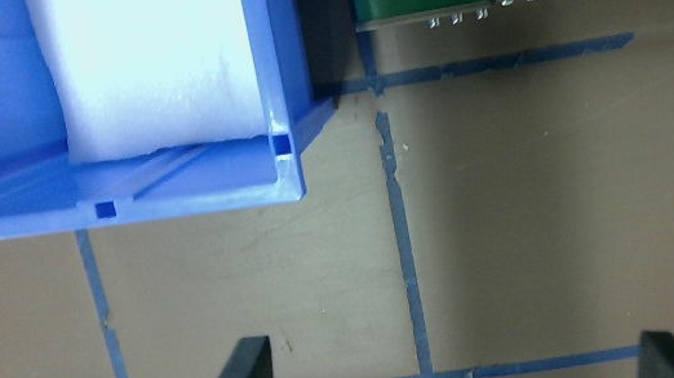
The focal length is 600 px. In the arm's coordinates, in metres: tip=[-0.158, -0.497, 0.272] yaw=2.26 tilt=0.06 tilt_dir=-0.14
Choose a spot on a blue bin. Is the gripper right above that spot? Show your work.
Blue bin: pixel (36, 192)
Going straight down, the gripper lands at: (439, 155)
Error right in the picture: about -0.237 m
Error up in the picture: about -0.002 m
Picture right, in the arm's axes = (cos(yaw), sin(yaw)) = (cos(2.26), sin(2.26)) = (-0.636, 0.772)
Picture up, in the arm's axes = (-sin(yaw), cos(yaw)) = (-0.772, -0.636)
Move = error right * picture right + error up * picture up = -0.237 * (-0.636, 0.772) + (-0.002) * (-0.772, -0.636) = (0.152, -0.182) m
Target = tip + move = (-0.158, -0.497) + (0.152, -0.182) = (-0.006, -0.679) m
Length of the move = sqrt(0.152^2 + (-0.182)^2) = 0.237 m
Lined up (within 0.02 m)? 0.237 >= 0.02, so no
